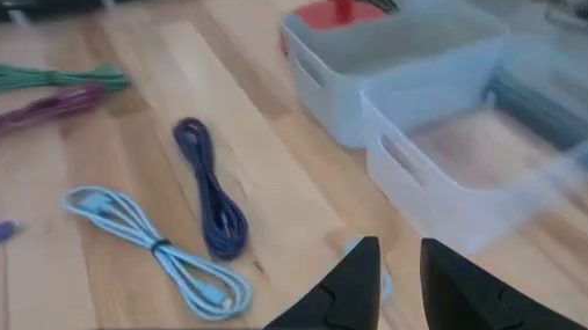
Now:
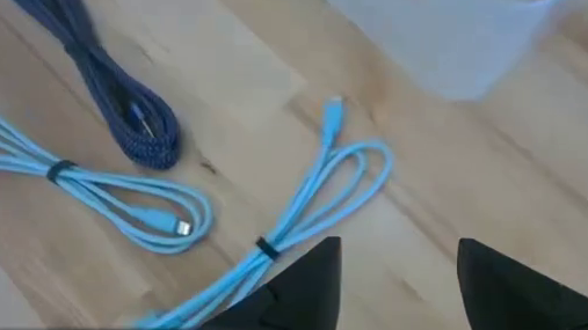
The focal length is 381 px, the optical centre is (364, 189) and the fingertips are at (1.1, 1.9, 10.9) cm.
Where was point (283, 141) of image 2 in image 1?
[315, 260]
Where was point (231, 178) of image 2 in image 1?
[271, 277]
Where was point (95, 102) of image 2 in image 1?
[201, 208]
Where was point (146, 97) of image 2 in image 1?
[233, 210]
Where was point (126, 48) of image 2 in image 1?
[230, 180]
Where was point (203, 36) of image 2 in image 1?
[282, 183]
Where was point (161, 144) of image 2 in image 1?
[233, 241]
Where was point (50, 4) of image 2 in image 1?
[196, 147]
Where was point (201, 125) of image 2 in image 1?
[261, 238]
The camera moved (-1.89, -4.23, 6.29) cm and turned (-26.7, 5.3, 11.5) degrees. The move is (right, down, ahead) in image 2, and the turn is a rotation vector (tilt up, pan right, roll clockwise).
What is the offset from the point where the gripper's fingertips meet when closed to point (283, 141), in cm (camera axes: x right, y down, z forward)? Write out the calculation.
Match in image 1: (315, 260)
Lens distortion: small
Without the rotation = (315, 260) rotated by (26.7, -5.3, -11.5) degrees = (274, 92)
Parallax in y = 92 - 141 = -49 px
Pixels from centre = 92 - 189 = -97 px
Depth = (focal length · move down - pixels from centre · move ahead) / parallax = (381 · (-4.23) - (-97) · 6.29) / (-49) = (-1611.63 - (-610.13)) / (-49) = -1001.5 / (-49) = 20.4 cm
Right of the camera = (x - centre x) · depth / focal length = (283 - 364) · 20.4 / 381 = -4.3 cm
Down from the camera = (y - centre y) · depth / focal length = (141 - 189) · 20.4 / 381 = -2.6 cm
From the fingertips = (right, down, depth) - fingertips = (-4.3, -2.6, 20.4) - (1.1, 1.9, 10.9) = (-5.4, -4.5, 9.5) cm
Between the fingers? no
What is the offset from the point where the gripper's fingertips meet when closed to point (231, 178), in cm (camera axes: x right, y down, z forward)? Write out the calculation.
Match in image 1: (271, 277)
Lens distortion: small
Without the rotation = (271, 277) rotated by (26.7, -5.3, -11.5) degrees = (235, 118)
Parallax in y = 118 - 178 = -60 px
Pixels from centre = 118 - 189 = -71 px
Depth = (focal length · move down - pixels from centre · move ahead) / parallax = (381 · (-4.23) - (-71) · 6.29) / (-60) = (-1611.63 - (-446.59)) / (-60) = -1165.04 / (-60) = 19.4 cm
Right of the camera = (x - centre x) · depth / focal length = (231 - 364) · 19.4 / 381 = -6.8 cm
Down from the camera = (y - centre y) · depth / focal length = (178 - 189) · 19.4 / 381 = -0.6 cm
From the fingertips = (right, down, depth) - fingertips = (-6.8, -0.6, 19.4) - (1.1, 1.9, 10.9) = (-7.9, -2.5, 8.5) cm
Between the fingers? no
